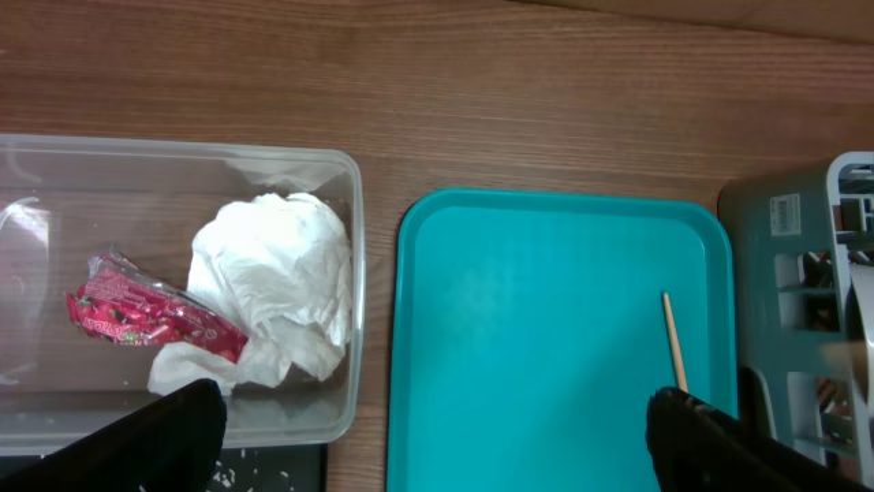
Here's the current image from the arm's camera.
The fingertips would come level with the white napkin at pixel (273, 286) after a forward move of 224 mm.
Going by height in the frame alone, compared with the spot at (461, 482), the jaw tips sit higher.
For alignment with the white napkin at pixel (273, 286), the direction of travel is left.
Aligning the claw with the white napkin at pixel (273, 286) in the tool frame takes 127 mm left and 105 mm down.
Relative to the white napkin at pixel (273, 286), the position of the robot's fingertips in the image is lower.
